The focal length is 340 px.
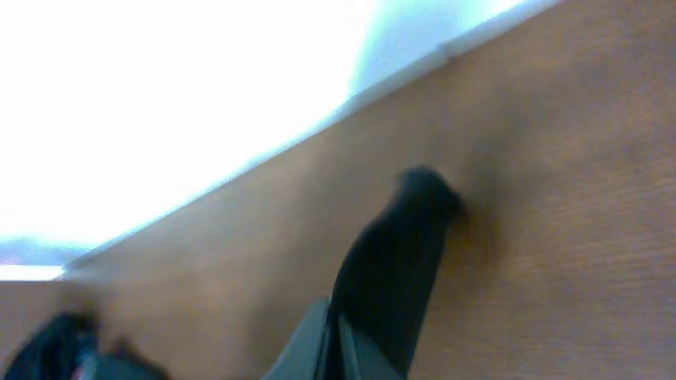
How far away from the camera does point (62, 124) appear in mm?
295

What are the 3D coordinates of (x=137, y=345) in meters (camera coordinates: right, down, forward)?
(-0.277, 0.221, 0.478)

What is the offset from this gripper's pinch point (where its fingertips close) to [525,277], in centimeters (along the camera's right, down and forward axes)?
(9.4, 0.9, 7.3)

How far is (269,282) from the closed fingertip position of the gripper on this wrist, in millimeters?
222

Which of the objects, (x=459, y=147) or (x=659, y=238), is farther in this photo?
(x=459, y=147)

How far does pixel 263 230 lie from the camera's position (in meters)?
0.32

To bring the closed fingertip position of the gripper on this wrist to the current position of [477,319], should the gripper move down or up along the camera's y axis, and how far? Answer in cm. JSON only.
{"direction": "down", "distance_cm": 3.4}

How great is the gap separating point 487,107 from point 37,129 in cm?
36.6

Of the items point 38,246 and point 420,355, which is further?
point 38,246

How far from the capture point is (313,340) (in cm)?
6.6

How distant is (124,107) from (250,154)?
12.2cm

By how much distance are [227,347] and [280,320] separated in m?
0.09

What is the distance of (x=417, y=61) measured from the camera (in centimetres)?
23.7

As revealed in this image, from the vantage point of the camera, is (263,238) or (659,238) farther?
(263,238)

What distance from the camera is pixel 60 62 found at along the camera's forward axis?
23.0 centimetres

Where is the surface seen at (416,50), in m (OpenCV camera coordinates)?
(0.056, -0.095, 0.234)

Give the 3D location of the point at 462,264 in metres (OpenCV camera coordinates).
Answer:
(0.071, 0.042, 0.190)

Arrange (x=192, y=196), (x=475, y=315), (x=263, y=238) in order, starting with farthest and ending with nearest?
(x=192, y=196)
(x=263, y=238)
(x=475, y=315)

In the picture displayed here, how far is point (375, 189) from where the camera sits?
0.24 metres

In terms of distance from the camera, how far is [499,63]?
197mm

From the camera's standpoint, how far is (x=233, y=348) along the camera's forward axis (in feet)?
1.05

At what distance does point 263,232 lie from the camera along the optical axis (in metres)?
0.32

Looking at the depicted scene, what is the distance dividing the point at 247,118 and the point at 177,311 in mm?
261

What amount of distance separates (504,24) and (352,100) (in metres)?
0.12

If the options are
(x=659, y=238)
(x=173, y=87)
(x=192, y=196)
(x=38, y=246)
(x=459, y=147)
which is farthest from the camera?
(x=38, y=246)

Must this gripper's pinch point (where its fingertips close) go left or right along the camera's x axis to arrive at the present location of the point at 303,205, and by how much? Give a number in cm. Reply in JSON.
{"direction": "left", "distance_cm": 2.6}

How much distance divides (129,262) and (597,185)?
0.63 meters
